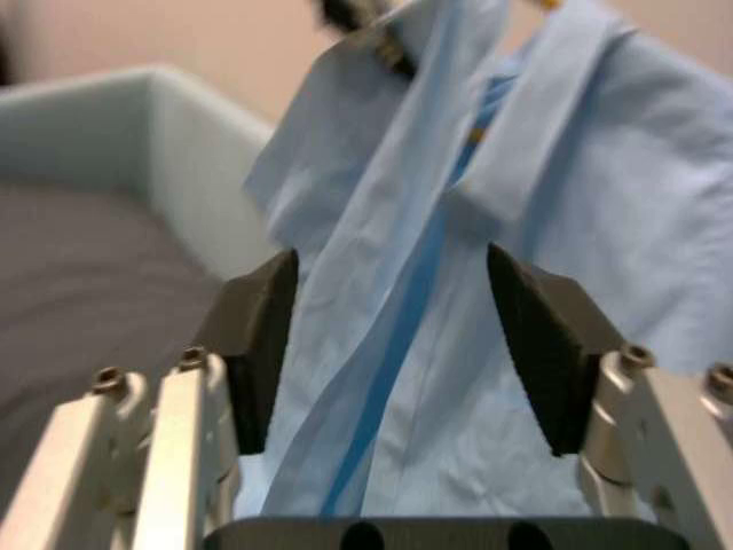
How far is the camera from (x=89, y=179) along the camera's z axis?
3.999ft

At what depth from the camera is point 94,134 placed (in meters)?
1.19

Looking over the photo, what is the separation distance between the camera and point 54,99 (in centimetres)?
109.1

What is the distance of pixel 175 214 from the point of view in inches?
49.72
